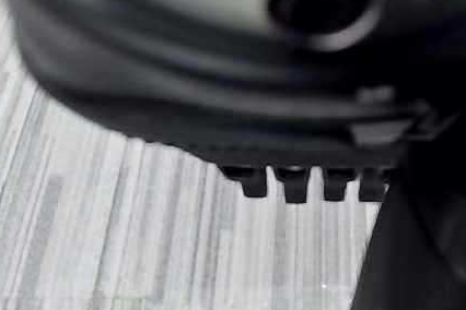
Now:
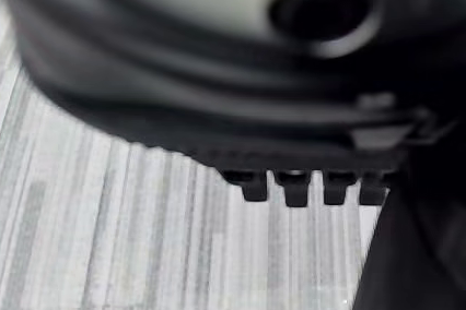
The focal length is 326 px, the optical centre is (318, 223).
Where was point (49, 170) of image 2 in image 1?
[67, 166]
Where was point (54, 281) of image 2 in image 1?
[67, 272]
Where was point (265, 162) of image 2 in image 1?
on the gripper
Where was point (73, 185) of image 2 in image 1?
[89, 180]
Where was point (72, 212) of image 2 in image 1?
[87, 206]
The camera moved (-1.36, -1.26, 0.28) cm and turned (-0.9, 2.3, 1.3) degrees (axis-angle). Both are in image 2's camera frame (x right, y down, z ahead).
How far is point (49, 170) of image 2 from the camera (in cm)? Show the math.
Same point in image 1: (67, 166)
Lens distortion: small
Without the rotation = (67, 166) rotated by (0.9, -2.3, -1.3) degrees = (43, 165)
Disparity in x = 43 - 49 = -6 px, too small to triangulate
Estimated depth ~ 71.6 cm
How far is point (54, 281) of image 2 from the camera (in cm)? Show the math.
Same point in image 1: (67, 272)
Lens distortion: small
Without the rotation = (67, 272) rotated by (0.9, -2.3, -1.3) degrees = (47, 274)
Disparity in x = 47 - 54 = -7 px, too small to triangulate
Estimated depth ~ 64.7 cm
